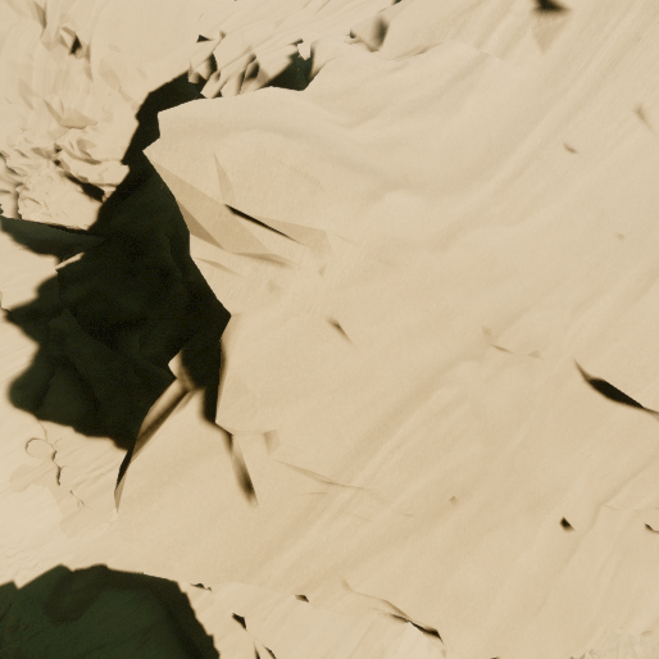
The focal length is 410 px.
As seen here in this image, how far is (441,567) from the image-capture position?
6886 millimetres

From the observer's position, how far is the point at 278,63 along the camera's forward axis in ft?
32.2

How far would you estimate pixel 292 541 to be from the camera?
19.4 ft

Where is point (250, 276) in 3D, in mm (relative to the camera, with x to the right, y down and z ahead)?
(-1073, -726, 5467)

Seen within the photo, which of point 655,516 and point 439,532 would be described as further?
point 655,516

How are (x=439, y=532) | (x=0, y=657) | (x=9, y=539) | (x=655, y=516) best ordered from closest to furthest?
(x=439, y=532) < (x=655, y=516) < (x=0, y=657) < (x=9, y=539)

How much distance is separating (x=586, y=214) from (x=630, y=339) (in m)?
2.66

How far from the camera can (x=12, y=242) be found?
24.6 m

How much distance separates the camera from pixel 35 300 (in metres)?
23.6

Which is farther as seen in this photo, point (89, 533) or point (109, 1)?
point (89, 533)

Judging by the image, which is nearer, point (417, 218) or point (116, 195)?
point (417, 218)

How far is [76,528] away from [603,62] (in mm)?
25556

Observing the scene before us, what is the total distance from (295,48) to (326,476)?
10.5 m

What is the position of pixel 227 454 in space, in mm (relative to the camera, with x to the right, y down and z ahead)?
(-1416, 1712, 5679)

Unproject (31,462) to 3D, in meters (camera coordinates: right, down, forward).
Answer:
(-14.88, 6.58, 20.16)

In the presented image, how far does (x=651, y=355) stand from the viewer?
839 cm

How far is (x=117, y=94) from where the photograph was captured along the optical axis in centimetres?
1728

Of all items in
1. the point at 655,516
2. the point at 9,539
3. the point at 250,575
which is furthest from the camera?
the point at 9,539

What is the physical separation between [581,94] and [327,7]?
8.55m

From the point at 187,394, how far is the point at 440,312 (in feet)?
13.2

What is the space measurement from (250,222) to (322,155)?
1.23 meters

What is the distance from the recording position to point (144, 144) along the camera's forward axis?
59.6 feet

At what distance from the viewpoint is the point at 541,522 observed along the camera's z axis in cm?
788
